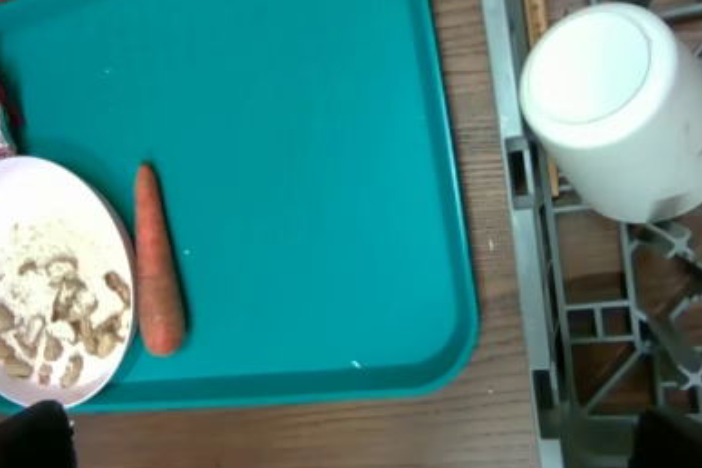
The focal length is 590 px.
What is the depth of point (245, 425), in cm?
40.3
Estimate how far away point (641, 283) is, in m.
0.314
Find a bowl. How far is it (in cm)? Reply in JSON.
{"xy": [31, 220], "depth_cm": 43.6}
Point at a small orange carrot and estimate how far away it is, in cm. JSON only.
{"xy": [160, 298], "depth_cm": 38.6}
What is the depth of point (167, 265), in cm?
39.3
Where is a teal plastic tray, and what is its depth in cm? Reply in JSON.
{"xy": [229, 60], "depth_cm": 38.4}
